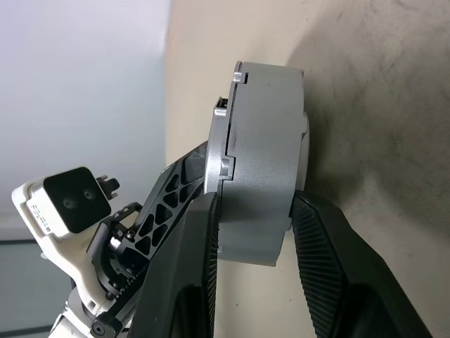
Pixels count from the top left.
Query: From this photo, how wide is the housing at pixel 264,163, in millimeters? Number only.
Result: 34
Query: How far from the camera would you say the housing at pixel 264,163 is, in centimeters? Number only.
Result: 9.1
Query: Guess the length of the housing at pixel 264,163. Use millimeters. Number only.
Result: 77
